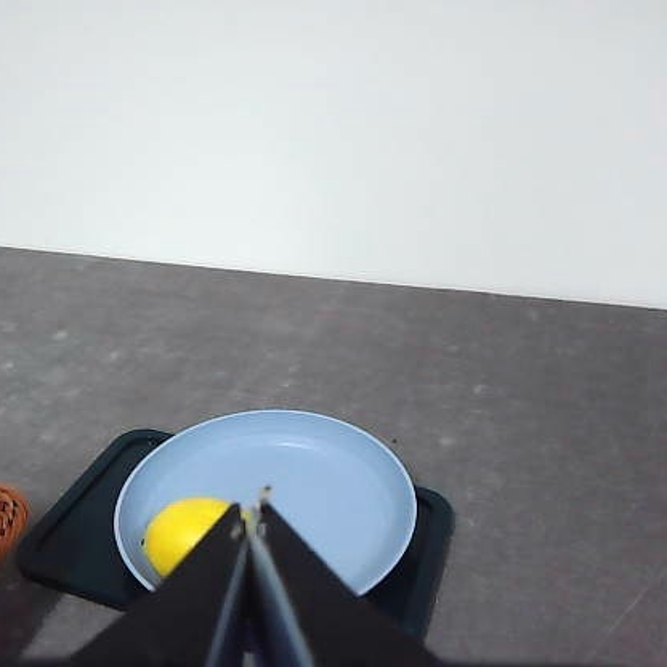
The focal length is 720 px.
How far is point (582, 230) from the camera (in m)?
0.714
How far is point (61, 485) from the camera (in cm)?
54.7
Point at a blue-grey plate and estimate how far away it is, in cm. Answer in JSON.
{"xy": [342, 488], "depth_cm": 50.7}
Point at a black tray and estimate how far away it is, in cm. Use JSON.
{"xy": [68, 553], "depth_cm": 48.1}
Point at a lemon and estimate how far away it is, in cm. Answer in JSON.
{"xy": [185, 520], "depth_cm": 42.6}
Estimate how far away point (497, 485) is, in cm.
52.3
